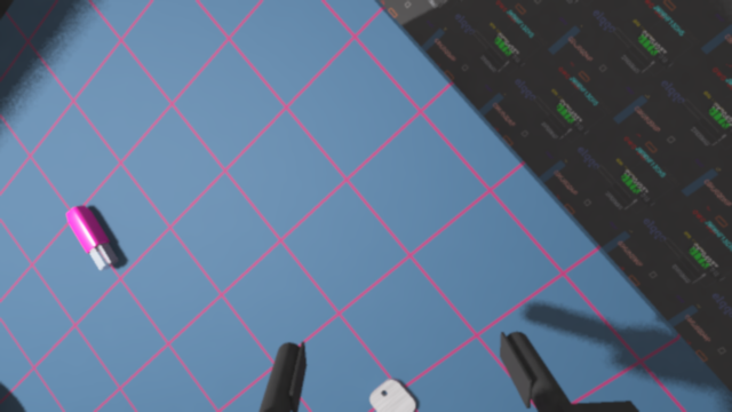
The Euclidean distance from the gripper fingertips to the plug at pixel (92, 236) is 246 mm.
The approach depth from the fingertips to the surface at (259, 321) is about 111 mm.
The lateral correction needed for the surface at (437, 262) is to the right.
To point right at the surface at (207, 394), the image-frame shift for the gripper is down.
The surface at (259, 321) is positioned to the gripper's left.
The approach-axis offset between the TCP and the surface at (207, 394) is 112 mm.
